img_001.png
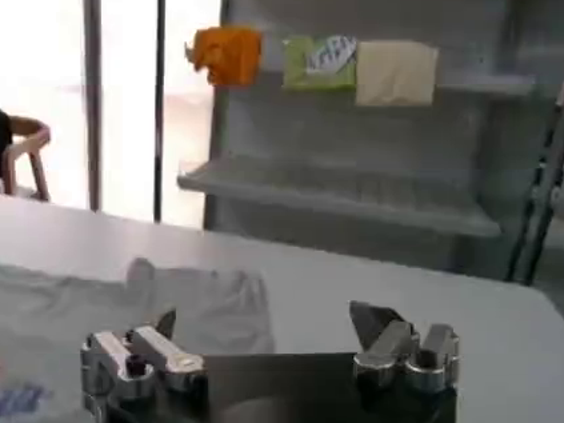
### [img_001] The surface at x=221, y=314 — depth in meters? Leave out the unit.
0.50

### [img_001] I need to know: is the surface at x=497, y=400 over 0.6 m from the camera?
no

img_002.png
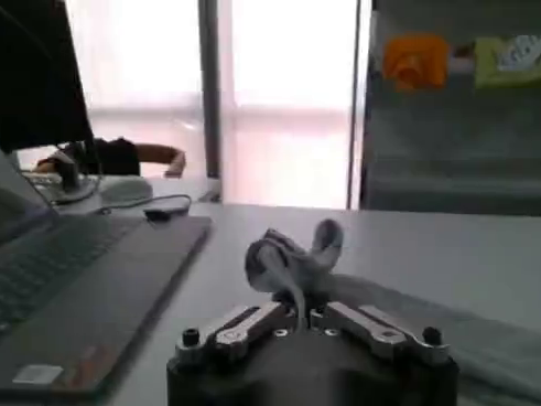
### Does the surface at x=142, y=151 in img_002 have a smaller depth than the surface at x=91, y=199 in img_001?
yes

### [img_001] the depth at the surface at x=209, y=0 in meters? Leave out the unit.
1.72

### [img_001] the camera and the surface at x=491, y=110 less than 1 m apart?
no

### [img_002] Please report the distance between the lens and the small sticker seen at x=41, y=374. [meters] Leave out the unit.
0.25

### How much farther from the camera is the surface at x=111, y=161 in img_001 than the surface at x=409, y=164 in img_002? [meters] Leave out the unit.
0.69

